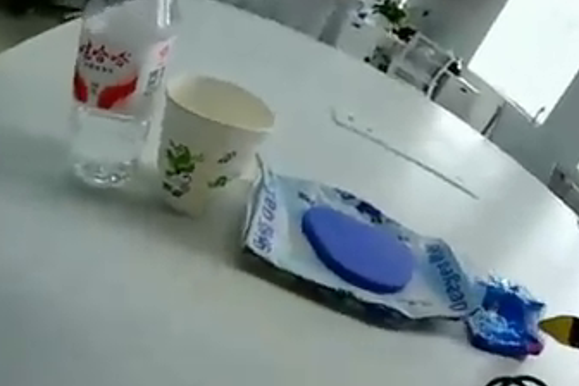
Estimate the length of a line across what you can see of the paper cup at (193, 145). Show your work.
Actual span ≈ 5.9 cm
Edges: (161, 140), (253, 154)
Span in pixels = √((253 - 161)² + (154 - 140)²) = 93 px
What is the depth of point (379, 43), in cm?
292.8
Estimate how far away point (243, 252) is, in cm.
25.2
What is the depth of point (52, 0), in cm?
228.4
